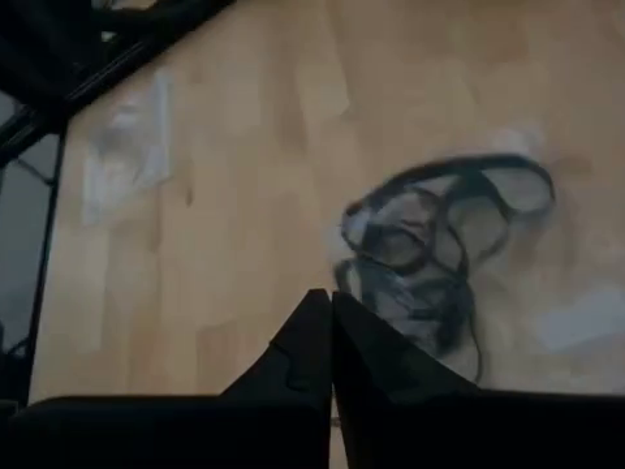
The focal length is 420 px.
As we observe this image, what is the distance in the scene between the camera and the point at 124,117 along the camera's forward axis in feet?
1.742

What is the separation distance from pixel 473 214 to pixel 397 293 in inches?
2.81

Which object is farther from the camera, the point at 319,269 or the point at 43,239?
the point at 43,239

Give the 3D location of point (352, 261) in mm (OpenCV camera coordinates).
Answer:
(28, 19, 312)

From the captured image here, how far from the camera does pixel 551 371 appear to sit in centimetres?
23.5

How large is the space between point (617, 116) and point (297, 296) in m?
0.235

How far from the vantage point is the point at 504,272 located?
10.35 inches

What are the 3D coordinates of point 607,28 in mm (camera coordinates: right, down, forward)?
(192, -135, 288)

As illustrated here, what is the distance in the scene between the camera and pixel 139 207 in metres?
0.451

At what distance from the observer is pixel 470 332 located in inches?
10.21

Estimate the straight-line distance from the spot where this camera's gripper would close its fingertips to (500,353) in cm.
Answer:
18.1

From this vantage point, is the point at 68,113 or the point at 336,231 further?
the point at 68,113

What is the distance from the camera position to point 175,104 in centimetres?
48.7

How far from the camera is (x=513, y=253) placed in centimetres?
26.5

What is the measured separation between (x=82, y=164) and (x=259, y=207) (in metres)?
0.319

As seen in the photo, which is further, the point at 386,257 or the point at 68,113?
the point at 68,113

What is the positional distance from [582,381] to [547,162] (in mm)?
131

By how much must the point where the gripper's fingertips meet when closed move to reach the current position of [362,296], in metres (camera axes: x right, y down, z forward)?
(0.032, 0.024, 0.189)

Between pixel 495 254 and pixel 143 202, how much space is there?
1.154ft

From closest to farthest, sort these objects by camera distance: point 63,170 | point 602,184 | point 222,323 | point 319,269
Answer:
point 602,184
point 319,269
point 222,323
point 63,170

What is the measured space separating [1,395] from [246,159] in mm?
368

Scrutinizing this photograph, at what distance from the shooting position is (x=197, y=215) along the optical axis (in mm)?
403

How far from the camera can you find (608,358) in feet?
0.742

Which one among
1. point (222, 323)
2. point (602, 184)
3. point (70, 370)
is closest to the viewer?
point (602, 184)

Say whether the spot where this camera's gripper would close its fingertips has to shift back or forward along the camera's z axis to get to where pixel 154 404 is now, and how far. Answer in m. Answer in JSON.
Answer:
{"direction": "back", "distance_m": 0.074}

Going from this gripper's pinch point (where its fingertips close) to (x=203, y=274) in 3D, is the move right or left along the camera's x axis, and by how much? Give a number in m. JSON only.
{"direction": "left", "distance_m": 0.100}

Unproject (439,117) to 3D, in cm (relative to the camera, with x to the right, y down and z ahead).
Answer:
(9.4, -8.7, 32.1)
